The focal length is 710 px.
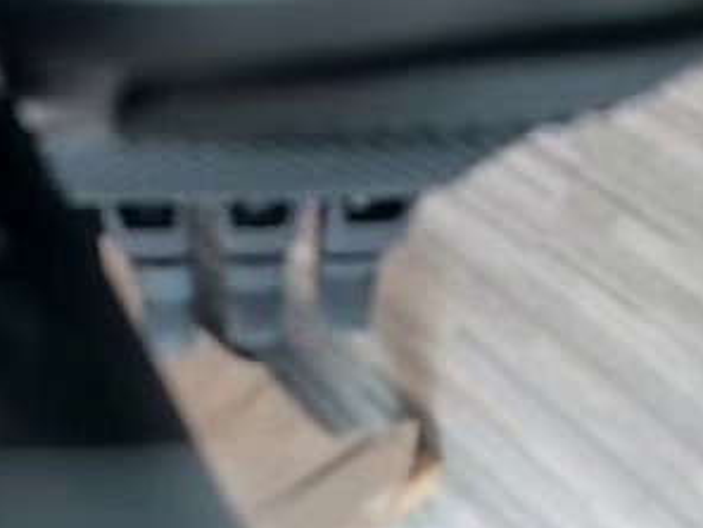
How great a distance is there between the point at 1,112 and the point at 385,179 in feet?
0.132

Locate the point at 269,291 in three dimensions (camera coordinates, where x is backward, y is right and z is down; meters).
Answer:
(-0.171, -0.020, 0.007)

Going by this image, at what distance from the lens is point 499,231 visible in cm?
90.2

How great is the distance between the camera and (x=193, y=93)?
63mm

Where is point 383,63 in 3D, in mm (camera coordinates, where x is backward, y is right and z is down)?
(-64, 2, -17)

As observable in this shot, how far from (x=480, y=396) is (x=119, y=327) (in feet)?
3.097

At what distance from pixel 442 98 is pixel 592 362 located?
82.5cm

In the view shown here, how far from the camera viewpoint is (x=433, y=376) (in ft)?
3.372

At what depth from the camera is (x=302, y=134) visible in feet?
0.235

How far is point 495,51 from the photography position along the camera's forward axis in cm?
6.6

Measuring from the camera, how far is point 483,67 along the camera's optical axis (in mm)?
68

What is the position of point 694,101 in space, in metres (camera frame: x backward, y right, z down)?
(-0.722, 0.307, -0.143)

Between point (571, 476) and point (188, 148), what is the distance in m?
0.904

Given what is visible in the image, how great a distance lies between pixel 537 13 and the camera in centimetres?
6.3

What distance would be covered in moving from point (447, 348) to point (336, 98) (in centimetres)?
94.7

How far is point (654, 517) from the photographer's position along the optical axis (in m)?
0.815

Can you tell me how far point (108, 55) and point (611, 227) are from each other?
2.617 ft

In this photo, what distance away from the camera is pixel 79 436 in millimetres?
52
